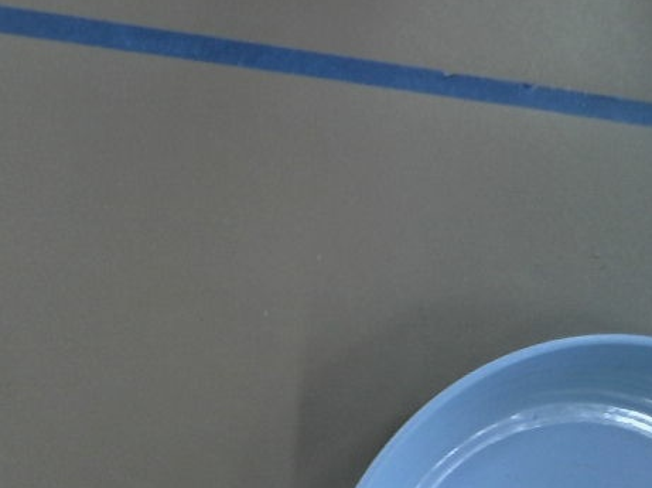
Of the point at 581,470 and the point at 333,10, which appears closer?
the point at 581,470

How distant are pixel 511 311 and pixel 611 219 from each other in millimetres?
53

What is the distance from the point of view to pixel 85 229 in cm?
21.0

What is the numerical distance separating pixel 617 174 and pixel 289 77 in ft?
0.42

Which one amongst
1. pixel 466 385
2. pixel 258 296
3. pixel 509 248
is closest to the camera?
pixel 466 385

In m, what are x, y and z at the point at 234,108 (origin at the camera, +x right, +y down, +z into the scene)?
(-0.032, -0.047, 0.228)

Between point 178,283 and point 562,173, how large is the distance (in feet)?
0.47

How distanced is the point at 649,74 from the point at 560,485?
0.16m

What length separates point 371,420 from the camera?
218 mm

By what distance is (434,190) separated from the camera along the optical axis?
0.778 feet

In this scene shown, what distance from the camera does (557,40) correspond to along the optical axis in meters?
0.26

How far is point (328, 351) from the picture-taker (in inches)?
8.62

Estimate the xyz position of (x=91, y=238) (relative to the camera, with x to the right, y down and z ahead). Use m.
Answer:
(-0.076, -0.002, 0.210)

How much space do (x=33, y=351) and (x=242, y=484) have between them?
78mm

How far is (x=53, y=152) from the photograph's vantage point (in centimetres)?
21.2

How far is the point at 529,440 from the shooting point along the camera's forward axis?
21.8 cm

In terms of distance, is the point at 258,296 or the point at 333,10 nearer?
the point at 258,296

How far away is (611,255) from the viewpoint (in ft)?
0.81

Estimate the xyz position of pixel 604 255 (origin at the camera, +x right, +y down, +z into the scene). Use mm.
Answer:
(101, 4, 246)

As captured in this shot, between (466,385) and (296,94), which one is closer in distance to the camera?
(466,385)

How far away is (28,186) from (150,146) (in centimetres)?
4.1

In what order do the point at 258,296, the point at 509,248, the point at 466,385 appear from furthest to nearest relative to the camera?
the point at 509,248
the point at 258,296
the point at 466,385

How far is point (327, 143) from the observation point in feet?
0.76
